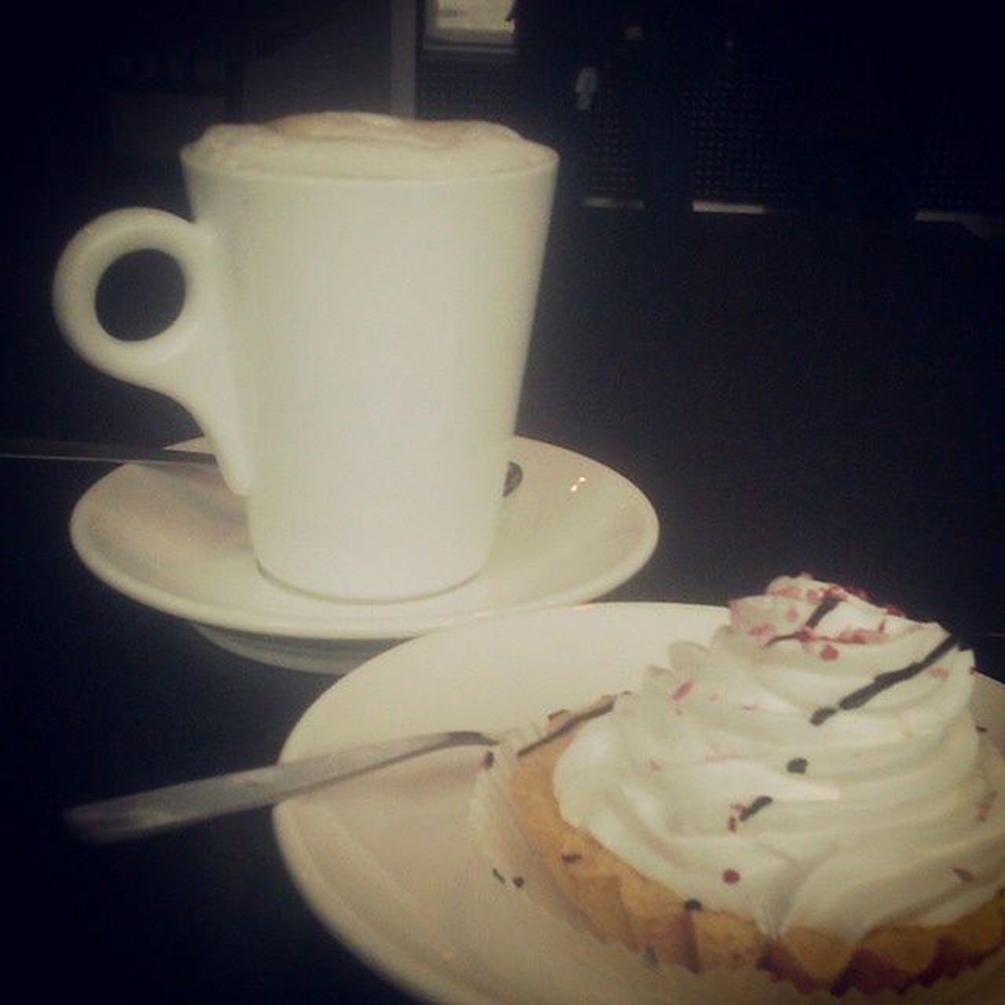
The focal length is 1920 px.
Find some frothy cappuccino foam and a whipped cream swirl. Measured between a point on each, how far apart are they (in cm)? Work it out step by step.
Frothy cappuccino foam: at (368, 146), depth ≈ 42.4 cm
Whipped cream swirl: at (803, 770), depth ≈ 37.5 cm
Difference across the image ≈ 15.8 cm
Depth difference = 42.4 - 37.5 = 4.9 cm
Straight-line distance = √(difference across the image² + depth difference²) = √(15.8² + 4.9²) = 16.5 cm
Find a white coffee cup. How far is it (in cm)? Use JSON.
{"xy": [341, 335], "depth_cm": 42.7}
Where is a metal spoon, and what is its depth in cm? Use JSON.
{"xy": [250, 787], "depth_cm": 34.8}
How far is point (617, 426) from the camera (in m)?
0.557
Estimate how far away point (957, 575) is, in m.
0.464
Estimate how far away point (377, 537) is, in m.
0.452
